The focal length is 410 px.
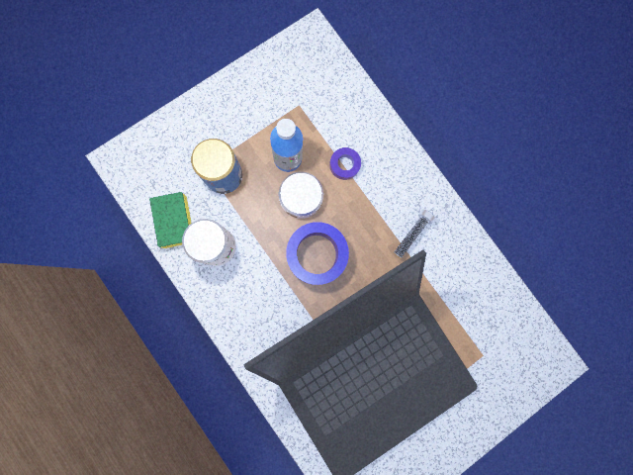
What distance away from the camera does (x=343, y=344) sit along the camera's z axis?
76.6 centimetres

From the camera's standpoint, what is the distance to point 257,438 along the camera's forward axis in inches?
54.98

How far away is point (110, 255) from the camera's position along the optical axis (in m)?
1.440

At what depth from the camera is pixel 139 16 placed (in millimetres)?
1544

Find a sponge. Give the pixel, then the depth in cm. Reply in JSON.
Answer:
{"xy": [170, 219], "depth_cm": 75.5}

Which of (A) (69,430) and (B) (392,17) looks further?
(B) (392,17)

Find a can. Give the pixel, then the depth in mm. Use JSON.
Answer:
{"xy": [301, 194], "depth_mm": 770}

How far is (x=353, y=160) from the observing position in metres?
0.802

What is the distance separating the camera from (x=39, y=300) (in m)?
1.020

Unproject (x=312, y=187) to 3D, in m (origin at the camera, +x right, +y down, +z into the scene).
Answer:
(-0.008, -0.094, 0.773)

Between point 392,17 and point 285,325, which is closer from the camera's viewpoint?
point 285,325

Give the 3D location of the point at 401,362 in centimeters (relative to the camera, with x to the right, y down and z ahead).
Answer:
(15.8, 23.3, 76.7)

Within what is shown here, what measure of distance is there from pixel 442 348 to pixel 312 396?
0.850ft

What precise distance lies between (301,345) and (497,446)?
1173 millimetres

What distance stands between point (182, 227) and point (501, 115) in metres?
1.334

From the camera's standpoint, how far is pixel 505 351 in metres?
0.793

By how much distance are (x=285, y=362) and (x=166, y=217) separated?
13.41 inches

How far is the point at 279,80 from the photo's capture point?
0.831m

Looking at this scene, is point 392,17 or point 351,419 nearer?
point 351,419
